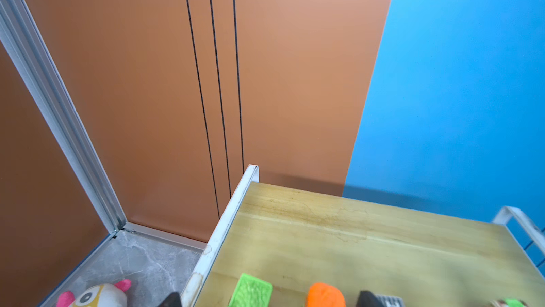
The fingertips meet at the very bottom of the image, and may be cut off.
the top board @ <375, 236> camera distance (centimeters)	23.6
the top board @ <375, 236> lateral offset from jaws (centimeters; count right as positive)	10.6
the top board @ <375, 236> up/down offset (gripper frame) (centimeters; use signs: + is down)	7.1
